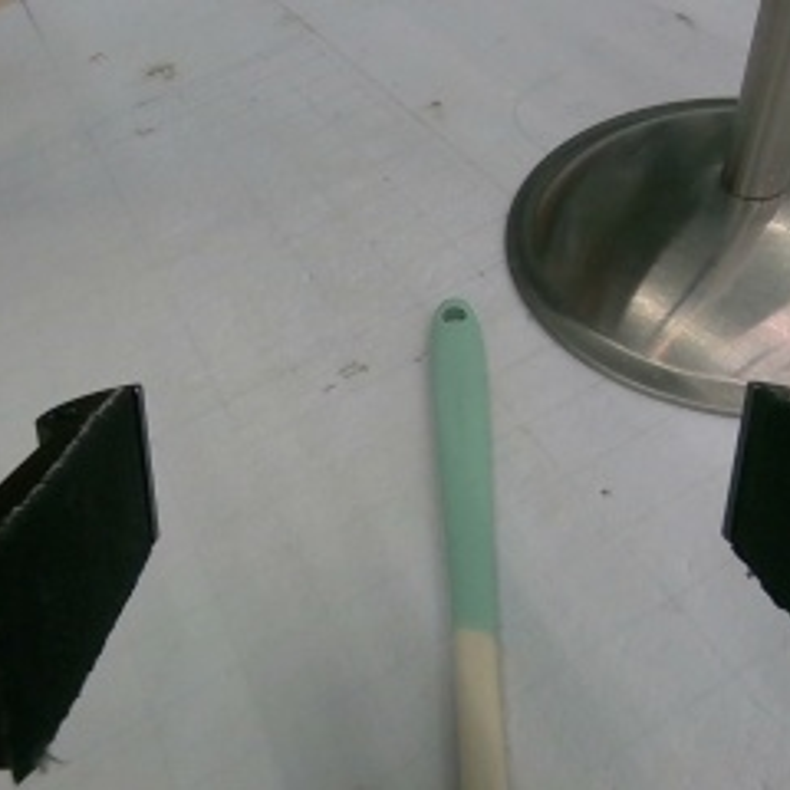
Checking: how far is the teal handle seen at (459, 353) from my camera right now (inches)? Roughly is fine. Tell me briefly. Its depth is about 8 inches.
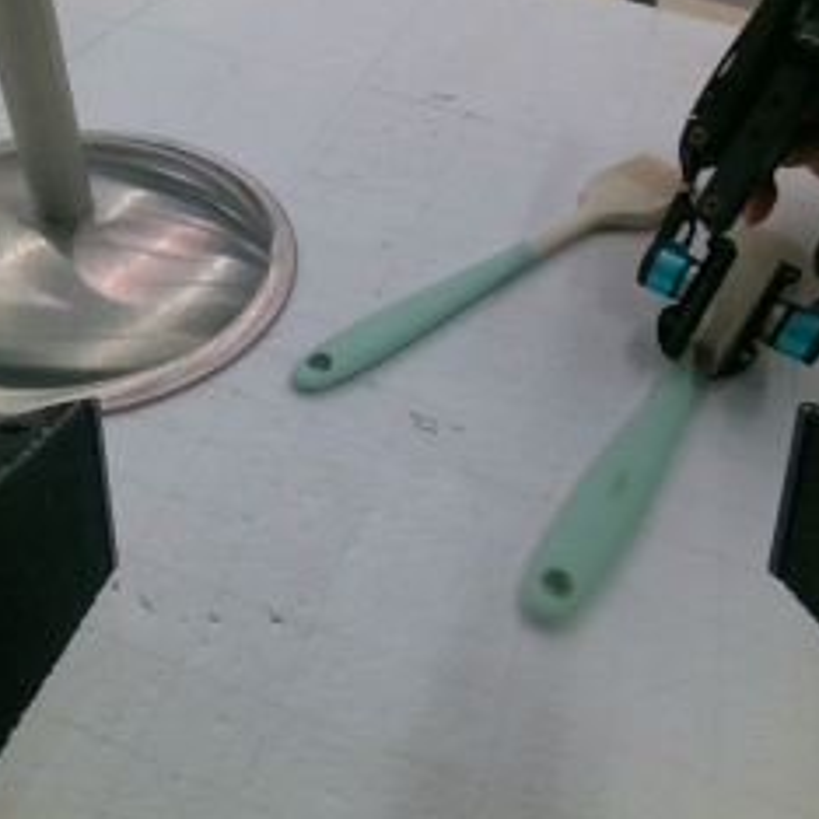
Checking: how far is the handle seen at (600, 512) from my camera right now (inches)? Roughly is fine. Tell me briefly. Its depth is about 8 inches.
